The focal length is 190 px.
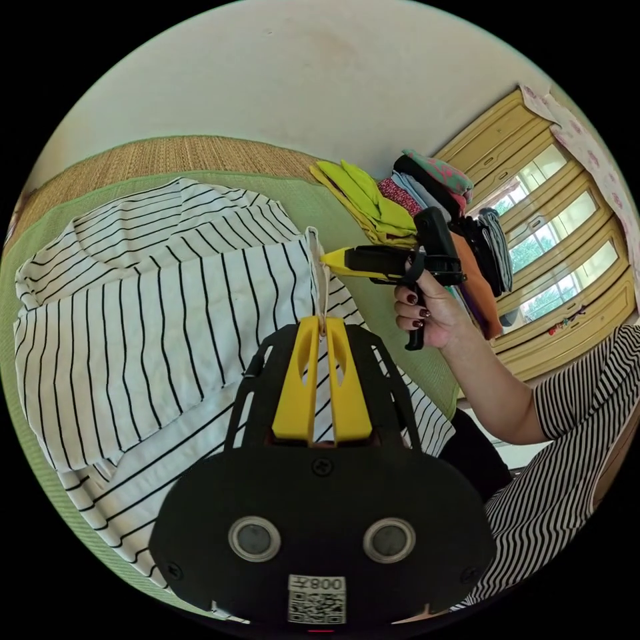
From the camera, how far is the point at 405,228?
0.57m

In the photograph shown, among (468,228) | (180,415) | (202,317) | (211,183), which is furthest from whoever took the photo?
(468,228)

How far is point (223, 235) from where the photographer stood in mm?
237

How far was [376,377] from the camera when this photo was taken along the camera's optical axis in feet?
0.27

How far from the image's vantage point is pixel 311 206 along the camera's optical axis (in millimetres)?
410

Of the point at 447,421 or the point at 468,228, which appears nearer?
the point at 447,421

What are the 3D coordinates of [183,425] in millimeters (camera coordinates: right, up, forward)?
(-128, -90, 128)

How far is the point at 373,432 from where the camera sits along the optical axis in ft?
0.21

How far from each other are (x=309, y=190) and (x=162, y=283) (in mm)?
457

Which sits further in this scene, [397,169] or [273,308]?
[397,169]

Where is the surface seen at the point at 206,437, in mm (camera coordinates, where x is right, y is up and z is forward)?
(-108, -103, 136)

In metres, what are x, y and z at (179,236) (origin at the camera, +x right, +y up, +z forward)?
(-0.196, 0.123, 0.193)

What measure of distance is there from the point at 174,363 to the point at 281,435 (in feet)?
0.50

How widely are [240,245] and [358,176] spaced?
0.54 metres

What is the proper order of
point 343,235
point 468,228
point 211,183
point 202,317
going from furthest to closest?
point 468,228 → point 343,235 → point 211,183 → point 202,317

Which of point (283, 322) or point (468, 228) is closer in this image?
point (283, 322)

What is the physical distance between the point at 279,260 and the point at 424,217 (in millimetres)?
209

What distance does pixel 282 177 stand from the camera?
1.332 ft

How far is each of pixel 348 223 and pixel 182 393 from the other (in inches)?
20.48

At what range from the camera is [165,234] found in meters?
0.18

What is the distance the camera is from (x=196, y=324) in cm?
17.3

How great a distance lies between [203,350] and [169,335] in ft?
0.13

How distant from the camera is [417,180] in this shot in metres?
0.69
